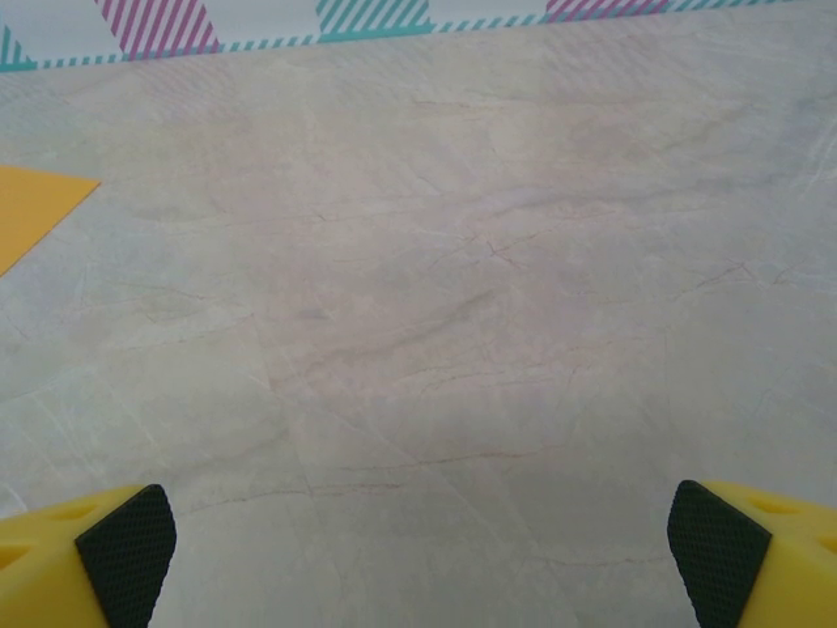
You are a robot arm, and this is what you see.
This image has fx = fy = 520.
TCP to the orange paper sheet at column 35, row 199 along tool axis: 22.1 cm
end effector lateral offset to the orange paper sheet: 21.7 cm left
